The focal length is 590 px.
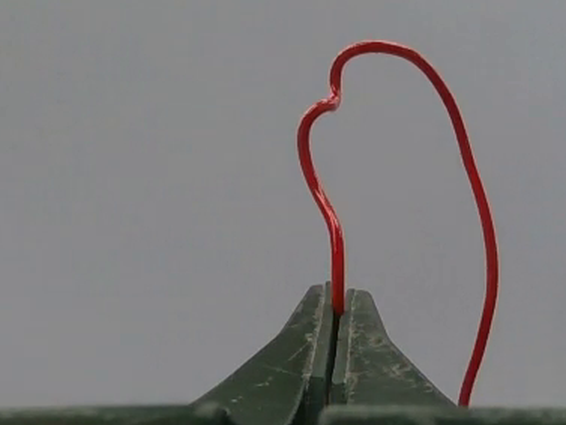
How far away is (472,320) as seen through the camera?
2.834 ft

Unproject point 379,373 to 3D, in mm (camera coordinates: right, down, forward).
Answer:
(15, 24, 87)

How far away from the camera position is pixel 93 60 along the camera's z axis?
2.511 ft

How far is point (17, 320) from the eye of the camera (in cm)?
72.9

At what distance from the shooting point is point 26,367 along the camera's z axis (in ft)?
2.387

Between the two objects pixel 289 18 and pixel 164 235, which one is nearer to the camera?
pixel 164 235

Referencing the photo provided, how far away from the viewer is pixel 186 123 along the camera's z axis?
0.788 m

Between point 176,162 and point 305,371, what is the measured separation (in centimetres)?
71.1

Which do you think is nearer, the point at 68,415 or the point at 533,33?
the point at 68,415

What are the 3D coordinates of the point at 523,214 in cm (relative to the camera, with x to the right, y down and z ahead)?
(38.5, 0.2, 90.3)

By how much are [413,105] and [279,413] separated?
0.832 metres

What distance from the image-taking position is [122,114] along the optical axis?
76.9 centimetres

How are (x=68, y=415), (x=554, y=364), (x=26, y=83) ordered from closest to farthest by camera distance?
(x=68, y=415) → (x=26, y=83) → (x=554, y=364)

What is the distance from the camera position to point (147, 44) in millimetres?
783

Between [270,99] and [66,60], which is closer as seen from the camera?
[66,60]

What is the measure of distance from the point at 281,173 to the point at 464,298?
335mm

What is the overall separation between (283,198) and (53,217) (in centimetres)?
28.2

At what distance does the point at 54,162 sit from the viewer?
0.748 m

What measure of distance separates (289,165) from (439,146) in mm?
234

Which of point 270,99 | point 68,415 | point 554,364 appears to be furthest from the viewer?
point 554,364

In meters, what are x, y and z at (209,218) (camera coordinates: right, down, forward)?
(-0.093, 0.008, 0.788)

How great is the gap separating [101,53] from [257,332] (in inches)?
15.92

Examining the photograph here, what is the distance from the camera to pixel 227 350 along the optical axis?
30.82 inches
